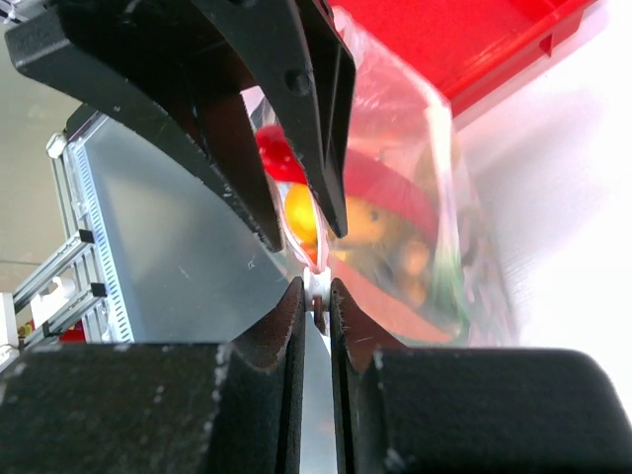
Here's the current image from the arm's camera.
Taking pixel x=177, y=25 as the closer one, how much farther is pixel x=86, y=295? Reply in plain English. Seen from the camera, pixel x=86, y=295 lies further off than pixel x=177, y=25 by about 642mm.
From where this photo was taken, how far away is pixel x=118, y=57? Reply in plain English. The estimated depth of pixel x=118, y=57 from the camera is 123mm.
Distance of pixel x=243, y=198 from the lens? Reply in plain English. The camera is separated from pixel x=243, y=198 by 182mm.
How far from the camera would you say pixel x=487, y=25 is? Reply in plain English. Pixel x=487, y=25 lies at roughly 475mm from the camera.
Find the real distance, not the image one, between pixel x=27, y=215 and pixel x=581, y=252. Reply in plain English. distance from pixel x=27, y=215 to pixel x=581, y=252 is roughly 1253mm
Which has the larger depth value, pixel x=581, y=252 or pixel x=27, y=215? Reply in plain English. Looking at pixel x=581, y=252 and pixel x=27, y=215, the one further back is pixel x=27, y=215.
